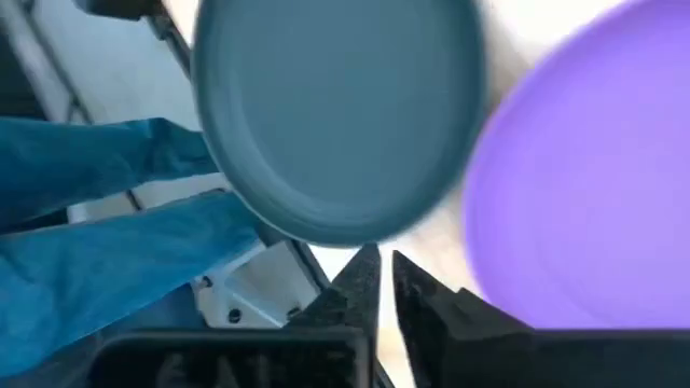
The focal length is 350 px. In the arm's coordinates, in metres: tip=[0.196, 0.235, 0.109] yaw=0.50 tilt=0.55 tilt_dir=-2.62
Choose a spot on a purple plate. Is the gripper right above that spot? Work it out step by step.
Purple plate: pixel (578, 192)
Spot straight below the gripper: (461, 174)
Offset right in the picture: about 0.054 m
Offset up in the picture: about -0.002 m
Picture right, in the arm's axes = (cos(yaw), sin(yaw)) = (cos(0.50), sin(0.50)) = (0.878, 0.479)
Picture up, in the arm's axes = (-sin(yaw), cos(yaw)) = (-0.479, 0.878)
Move = offset right * picture right + offset up * picture up = 0.054 * (0.878, 0.479) + (-0.002) * (-0.479, 0.878) = (0.048, 0.024) m
Goal = tip + move = (0.196, 0.235) + (0.048, 0.024) = (0.244, 0.259) m
Distance to move = sqrt(0.048^2 + 0.024^2) = 0.054 m
Lined up (within 0.02 m)? 0.054 >= 0.02, so no
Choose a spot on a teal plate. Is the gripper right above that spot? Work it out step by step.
Teal plate: pixel (339, 81)
Spot straight below the gripper: (461, 174)
Offset right in the picture: about -0.082 m
Offset up in the picture: about 0.045 m
Picture right, in the arm's axes = (cos(yaw), sin(yaw)) = (cos(0.50), sin(0.50)) = (0.878, 0.479)
Picture up, in the arm's axes = (-sin(yaw), cos(yaw)) = (-0.479, 0.878)
Move = offset right * picture right + offset up * picture up = -0.082 * (0.878, 0.479) + 0.045 * (-0.479, 0.878) = (-0.094, 0.000) m
Goal = tip + move = (0.196, 0.235) + (-0.094, 0.000) = (0.102, 0.235) m
Distance to move = sqrt((-0.094)^2 + 0.000^2) = 0.094 m
Lined up (within 0.02 m)? 0.094 >= 0.02, so no
